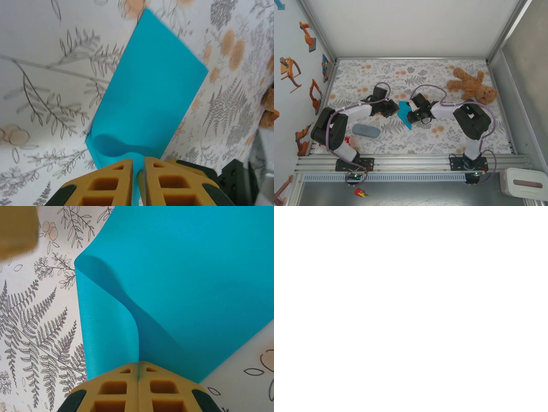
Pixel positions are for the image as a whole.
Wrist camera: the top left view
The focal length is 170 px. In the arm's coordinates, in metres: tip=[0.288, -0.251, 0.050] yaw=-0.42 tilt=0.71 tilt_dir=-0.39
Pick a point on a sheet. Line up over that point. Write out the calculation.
Sheet: at (150, 98)
Going straight down, the gripper lands at: (102, 134)
Gap right in the picture ≈ 0.047 m
Gap up in the picture ≈ 0.015 m
Picture right, in the arm's axes = (cos(yaw), sin(yaw)) = (cos(-0.42), sin(-0.42)) = (0.913, -0.408)
Picture up, in the arm's axes = (-sin(yaw), cos(yaw)) = (0.408, 0.913)
Move = gap right × picture right + gap up × picture up = 0.047 × (0.913, -0.408) + 0.015 × (0.408, 0.913) = (0.049, -0.005) m
Target = tip + move = (0.288, -0.251) + (0.049, -0.005) = (0.337, -0.256) m
Distance to move = √(0.049² + (-0.005)²) = 0.049 m
Already lined up (within 0.02 m)? 0.049 ≥ 0.02, so no
